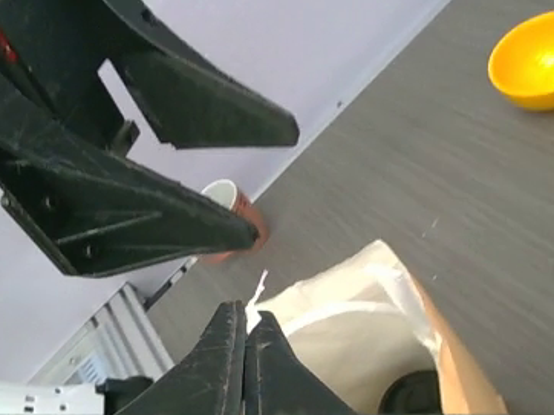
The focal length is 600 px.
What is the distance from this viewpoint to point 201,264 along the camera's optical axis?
0.81 m

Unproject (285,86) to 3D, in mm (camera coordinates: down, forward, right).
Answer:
(-168, 856, 11)

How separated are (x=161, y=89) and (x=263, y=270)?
489 millimetres

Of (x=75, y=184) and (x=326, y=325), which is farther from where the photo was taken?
(x=326, y=325)

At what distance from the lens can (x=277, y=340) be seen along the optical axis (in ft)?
0.38

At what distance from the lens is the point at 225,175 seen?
2.850 feet

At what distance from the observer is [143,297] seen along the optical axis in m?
0.86

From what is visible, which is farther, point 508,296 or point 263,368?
point 508,296

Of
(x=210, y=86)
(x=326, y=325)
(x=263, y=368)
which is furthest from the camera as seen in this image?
(x=326, y=325)

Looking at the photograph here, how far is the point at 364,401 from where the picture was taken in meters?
0.45

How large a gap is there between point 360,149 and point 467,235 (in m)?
0.20

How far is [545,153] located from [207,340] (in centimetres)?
59.3

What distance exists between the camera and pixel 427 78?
78.2 cm

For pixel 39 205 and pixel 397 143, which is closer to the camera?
pixel 39 205

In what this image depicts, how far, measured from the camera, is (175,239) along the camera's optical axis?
24.1 centimetres

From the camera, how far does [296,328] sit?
1.230 ft

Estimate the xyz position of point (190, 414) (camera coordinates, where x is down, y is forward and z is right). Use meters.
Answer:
(0.028, 0.080, -0.012)

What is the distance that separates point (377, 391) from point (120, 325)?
1.581 ft

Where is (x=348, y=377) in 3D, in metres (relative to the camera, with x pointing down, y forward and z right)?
(0.122, 0.424, 0.051)

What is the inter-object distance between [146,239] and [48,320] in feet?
2.18

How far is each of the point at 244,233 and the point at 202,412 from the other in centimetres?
15.2

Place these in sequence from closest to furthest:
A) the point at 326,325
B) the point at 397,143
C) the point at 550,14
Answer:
the point at 326,325 → the point at 550,14 → the point at 397,143

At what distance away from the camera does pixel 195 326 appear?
75.3 centimetres
